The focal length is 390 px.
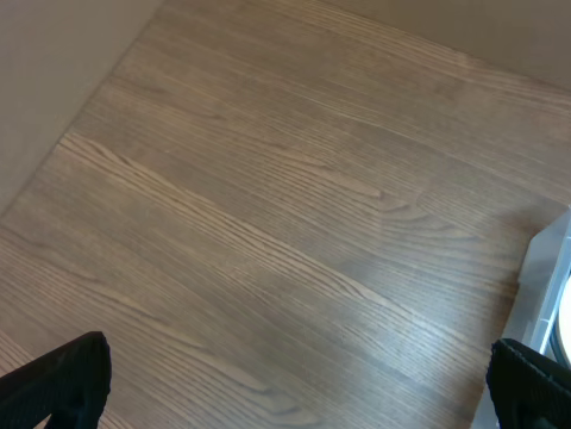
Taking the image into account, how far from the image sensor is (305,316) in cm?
48.0

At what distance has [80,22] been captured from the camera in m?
0.56

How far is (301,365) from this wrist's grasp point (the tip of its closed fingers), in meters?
0.40

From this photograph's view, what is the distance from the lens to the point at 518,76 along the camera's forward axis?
1.749 ft

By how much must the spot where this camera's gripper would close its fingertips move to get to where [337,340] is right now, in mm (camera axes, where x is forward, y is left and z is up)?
(371, -60, -118)

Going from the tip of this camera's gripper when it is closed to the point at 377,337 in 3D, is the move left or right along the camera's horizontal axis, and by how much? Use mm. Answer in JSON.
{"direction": "right", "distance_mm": 108}

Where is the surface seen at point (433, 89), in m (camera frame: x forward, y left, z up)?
(0.546, -0.214, 0.179)

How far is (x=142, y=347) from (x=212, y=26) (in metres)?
0.50

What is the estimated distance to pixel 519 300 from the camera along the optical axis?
428mm

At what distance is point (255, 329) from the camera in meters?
0.48

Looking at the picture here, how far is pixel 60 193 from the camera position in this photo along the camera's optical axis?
0.58 meters

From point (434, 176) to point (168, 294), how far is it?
1.265 ft

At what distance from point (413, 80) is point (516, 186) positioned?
207 millimetres

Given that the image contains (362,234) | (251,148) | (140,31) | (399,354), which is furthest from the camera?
(140,31)

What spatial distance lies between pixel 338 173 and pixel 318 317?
19.4 cm

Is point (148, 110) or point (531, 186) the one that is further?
point (148, 110)

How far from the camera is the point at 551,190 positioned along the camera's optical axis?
48.2cm

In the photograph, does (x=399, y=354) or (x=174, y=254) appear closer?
(x=399, y=354)

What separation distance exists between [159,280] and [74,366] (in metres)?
0.46

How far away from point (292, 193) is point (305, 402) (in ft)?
0.86

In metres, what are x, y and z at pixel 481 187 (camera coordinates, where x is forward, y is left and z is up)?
(0.496, -0.258, 0.035)

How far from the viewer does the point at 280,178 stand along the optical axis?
539 mm

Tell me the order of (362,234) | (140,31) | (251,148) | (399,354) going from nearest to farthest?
(399,354) < (362,234) < (251,148) < (140,31)

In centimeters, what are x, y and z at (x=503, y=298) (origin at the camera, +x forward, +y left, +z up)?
(45.3, -26.5, -10.2)

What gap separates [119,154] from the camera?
1.918ft

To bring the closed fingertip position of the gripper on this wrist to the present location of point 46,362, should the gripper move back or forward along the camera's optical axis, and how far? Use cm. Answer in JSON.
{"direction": "back", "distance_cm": 1.8}
